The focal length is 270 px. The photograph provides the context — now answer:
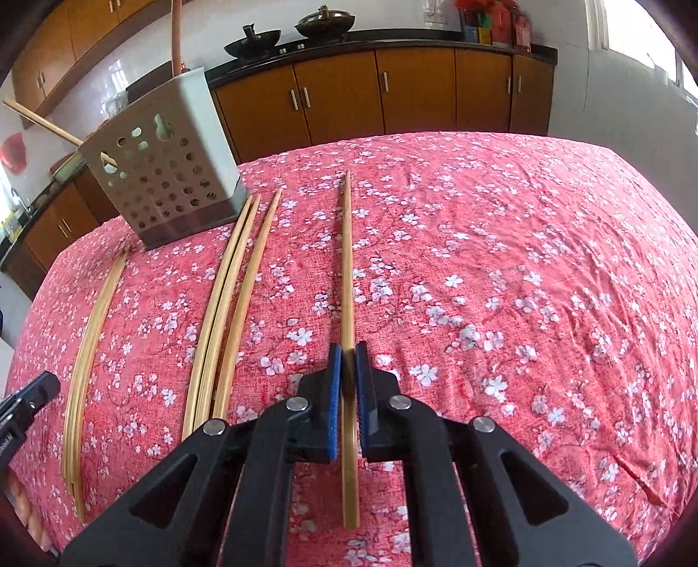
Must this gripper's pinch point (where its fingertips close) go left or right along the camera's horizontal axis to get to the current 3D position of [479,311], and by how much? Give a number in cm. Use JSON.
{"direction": "right", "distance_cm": 7.2}

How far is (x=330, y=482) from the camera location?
9.4 centimetres

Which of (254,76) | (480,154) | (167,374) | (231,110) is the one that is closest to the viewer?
(167,374)

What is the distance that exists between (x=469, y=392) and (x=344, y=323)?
73 mm

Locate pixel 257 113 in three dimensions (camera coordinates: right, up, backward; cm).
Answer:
(-44.0, 82.0, -105.5)

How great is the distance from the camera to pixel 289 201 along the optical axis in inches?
9.31

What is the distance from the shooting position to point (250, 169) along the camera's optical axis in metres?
0.302

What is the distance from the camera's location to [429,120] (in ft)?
3.941

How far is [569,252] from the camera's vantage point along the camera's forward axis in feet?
0.497

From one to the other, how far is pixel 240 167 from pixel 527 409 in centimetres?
38.5

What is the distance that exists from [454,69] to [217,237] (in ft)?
4.752

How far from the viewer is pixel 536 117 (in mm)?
1153

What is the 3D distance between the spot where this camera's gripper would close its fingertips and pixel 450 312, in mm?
60

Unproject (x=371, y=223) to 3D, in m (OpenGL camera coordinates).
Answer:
(0.017, 0.045, -0.198)

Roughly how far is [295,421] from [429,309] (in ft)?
0.328

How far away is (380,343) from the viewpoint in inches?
5.34

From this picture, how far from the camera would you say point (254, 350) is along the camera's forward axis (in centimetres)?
14.2

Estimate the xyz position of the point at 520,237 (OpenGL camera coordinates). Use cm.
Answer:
(12.8, 3.5, -16.9)

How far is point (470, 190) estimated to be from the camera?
21.4 centimetres

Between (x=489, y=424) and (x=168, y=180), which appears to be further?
(x=168, y=180)

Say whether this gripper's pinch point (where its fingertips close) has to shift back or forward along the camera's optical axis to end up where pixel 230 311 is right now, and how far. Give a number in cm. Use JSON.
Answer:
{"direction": "forward", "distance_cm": 3.4}

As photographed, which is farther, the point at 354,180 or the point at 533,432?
the point at 354,180

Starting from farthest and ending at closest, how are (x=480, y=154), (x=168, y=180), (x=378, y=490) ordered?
(x=480, y=154)
(x=168, y=180)
(x=378, y=490)

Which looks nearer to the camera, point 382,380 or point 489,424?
point 489,424

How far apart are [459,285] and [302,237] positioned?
116 millimetres

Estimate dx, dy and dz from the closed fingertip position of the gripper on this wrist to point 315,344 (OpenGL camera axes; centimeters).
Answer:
(-1.9, 0.4, -1.1)

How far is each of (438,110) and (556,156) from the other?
1.180 m
